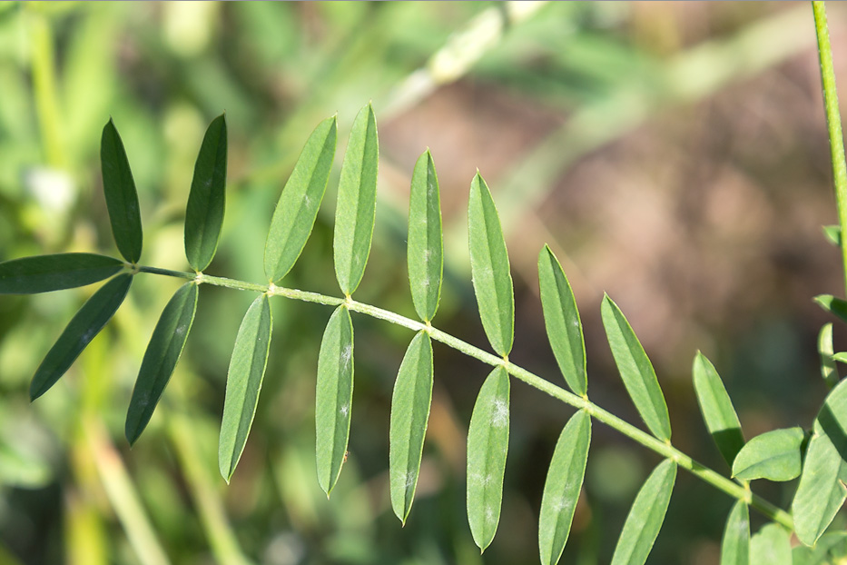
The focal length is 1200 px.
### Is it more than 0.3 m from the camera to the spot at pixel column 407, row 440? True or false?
false

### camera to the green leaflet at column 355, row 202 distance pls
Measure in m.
around 0.139 m

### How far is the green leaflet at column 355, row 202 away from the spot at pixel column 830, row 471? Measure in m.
around 0.062 m

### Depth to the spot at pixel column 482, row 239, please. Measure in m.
around 0.138 m

